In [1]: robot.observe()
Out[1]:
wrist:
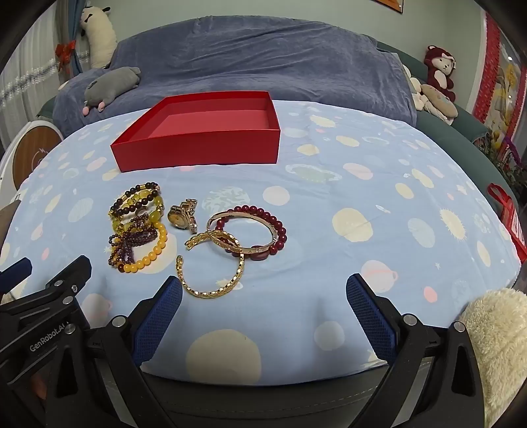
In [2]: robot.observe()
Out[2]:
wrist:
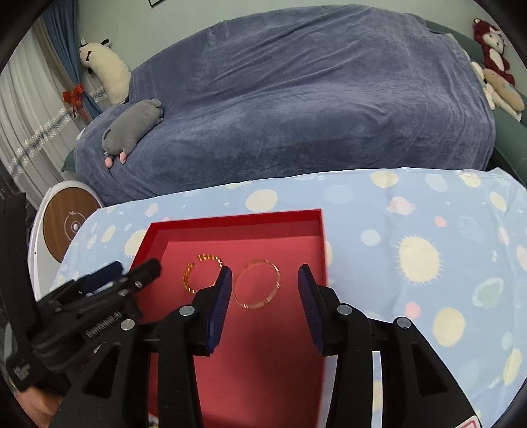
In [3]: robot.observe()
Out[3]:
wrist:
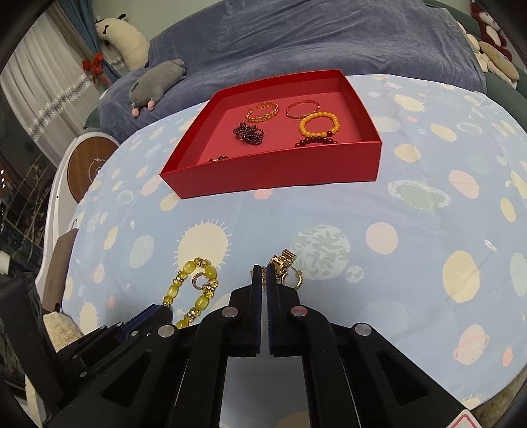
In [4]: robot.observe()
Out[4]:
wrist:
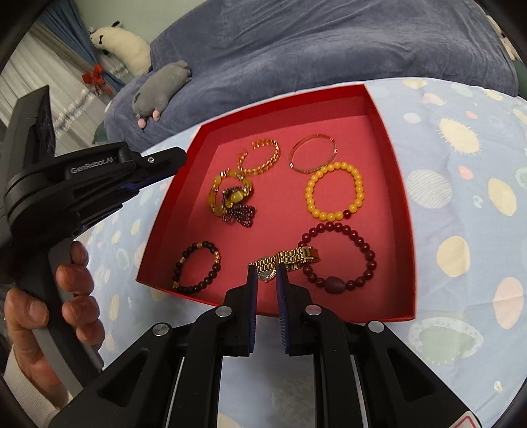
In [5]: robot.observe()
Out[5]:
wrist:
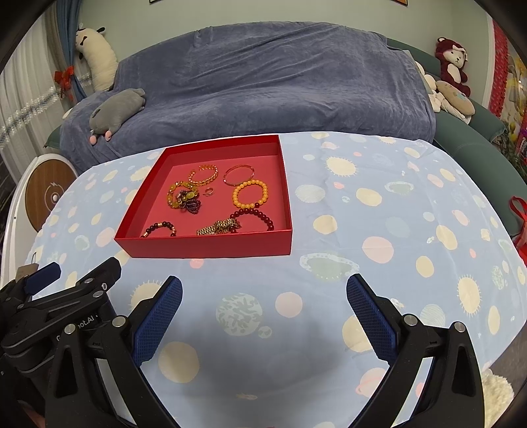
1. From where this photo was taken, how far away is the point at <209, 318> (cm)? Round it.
20 cm
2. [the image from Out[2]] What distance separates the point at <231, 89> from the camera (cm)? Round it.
88 cm
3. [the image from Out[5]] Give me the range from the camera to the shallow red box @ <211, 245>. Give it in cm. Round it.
23 cm
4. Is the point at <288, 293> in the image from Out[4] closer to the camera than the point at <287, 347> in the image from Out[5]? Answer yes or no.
yes
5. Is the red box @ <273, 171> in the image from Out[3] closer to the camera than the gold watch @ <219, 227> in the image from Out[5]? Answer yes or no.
yes
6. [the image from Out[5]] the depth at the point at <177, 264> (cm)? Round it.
25 cm
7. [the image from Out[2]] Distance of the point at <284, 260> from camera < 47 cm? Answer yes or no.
yes
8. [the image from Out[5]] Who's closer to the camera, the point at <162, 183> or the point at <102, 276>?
the point at <102, 276>
